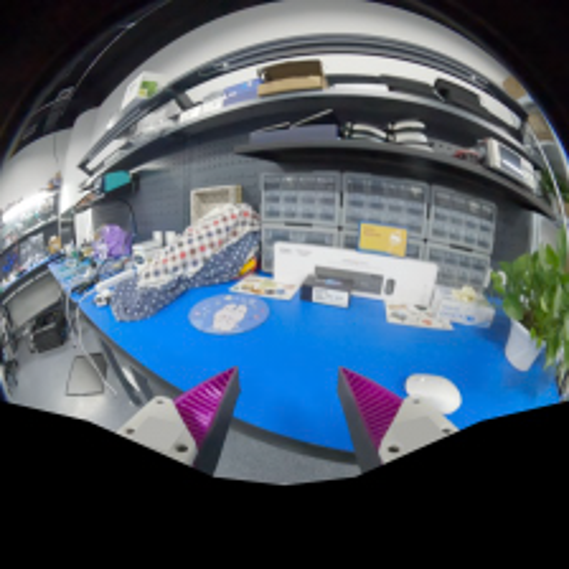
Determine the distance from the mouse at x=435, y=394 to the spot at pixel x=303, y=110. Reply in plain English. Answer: Measured in 3D, the distance from the mouse at x=435, y=394 to the spot at pixel x=303, y=110 is 1014 mm.
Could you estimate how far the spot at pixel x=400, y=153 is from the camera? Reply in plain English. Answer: The spot at pixel x=400, y=153 has a depth from the camera of 433 mm.
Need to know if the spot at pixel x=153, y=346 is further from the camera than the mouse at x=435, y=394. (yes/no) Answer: Yes.
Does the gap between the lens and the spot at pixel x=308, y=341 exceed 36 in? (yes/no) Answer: No.
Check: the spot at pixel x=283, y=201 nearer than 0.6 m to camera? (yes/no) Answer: No.
